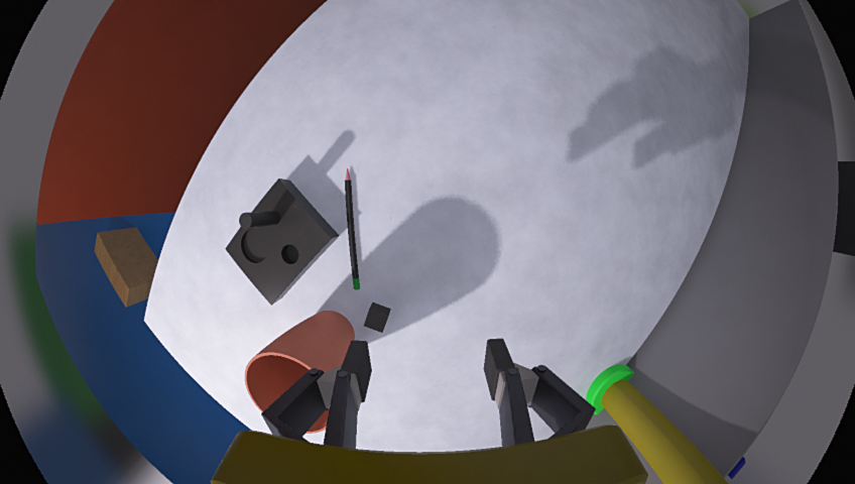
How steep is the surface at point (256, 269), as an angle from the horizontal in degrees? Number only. 0
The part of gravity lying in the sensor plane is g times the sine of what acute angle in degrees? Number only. 7
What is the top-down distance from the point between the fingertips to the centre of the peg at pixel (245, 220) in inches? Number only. 7
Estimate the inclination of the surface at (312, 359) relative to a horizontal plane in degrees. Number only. 89
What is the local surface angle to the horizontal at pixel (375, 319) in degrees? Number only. 0
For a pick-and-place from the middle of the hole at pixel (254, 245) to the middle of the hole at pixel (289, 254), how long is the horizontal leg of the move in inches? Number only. 2
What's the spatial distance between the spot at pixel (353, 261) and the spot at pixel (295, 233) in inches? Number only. 3
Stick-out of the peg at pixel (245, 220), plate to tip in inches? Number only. 2
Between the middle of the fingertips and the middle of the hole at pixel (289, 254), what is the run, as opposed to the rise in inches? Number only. 6
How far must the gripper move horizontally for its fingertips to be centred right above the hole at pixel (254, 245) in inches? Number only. 8
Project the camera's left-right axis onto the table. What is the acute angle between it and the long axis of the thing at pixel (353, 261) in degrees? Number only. 87
